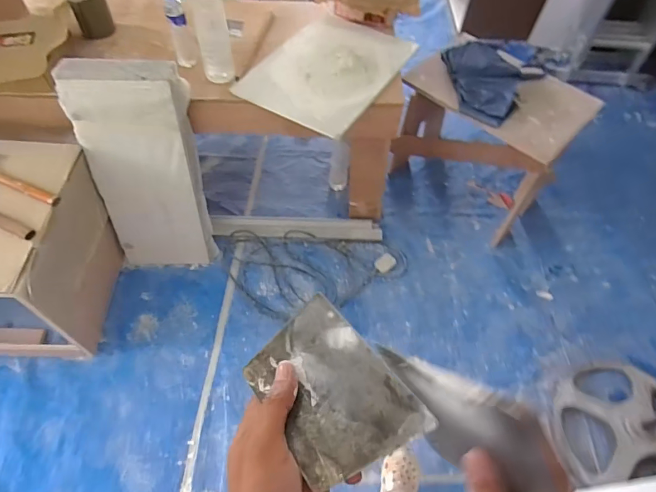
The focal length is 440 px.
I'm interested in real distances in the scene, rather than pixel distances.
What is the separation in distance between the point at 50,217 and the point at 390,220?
1.234m

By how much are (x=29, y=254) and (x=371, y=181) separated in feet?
3.593

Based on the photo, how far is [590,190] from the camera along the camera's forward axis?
214.1 centimetres

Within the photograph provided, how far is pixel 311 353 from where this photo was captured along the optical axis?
1.174ft

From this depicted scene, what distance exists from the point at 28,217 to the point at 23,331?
545 mm

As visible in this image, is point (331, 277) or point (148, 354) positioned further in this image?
point (331, 277)

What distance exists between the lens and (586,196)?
2130mm

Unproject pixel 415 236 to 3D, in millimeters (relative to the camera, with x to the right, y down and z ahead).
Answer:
(370, -39, 1840)

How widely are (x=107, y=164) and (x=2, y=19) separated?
2.132 ft

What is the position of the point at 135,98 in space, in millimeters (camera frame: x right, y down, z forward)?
(-559, -427, 1264)

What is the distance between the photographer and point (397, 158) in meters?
2.028

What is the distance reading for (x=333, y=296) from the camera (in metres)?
1.675

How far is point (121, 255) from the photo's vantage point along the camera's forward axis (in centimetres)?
168.6

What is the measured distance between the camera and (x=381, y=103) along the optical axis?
4.467 feet

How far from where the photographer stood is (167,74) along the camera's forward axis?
1239 millimetres

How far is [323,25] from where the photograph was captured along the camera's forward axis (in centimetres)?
156.8

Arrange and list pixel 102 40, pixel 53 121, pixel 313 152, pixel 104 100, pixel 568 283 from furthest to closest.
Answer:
1. pixel 313 152
2. pixel 568 283
3. pixel 102 40
4. pixel 53 121
5. pixel 104 100

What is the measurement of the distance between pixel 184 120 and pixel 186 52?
0.752 feet

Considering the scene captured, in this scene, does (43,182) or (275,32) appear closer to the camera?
(43,182)

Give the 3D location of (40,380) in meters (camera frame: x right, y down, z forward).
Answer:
(-0.967, 0.452, 1.466)

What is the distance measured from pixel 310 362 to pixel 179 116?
118.2cm

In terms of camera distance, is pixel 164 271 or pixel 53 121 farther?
pixel 164 271

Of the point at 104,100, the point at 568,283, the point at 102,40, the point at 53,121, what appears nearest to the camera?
the point at 104,100
